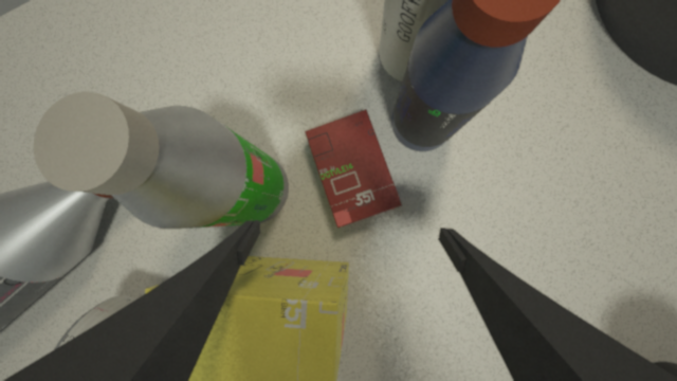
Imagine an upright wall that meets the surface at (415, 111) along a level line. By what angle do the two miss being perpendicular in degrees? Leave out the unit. 90
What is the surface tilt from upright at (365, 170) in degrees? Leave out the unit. 90
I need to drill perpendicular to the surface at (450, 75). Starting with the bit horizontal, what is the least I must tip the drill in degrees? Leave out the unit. 20
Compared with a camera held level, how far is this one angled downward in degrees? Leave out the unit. 83
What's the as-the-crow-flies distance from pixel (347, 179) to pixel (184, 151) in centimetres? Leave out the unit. 11.5
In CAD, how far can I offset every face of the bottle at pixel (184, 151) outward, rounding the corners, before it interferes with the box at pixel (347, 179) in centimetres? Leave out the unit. 2.5
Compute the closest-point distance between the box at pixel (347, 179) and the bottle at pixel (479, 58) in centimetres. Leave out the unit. 1.5
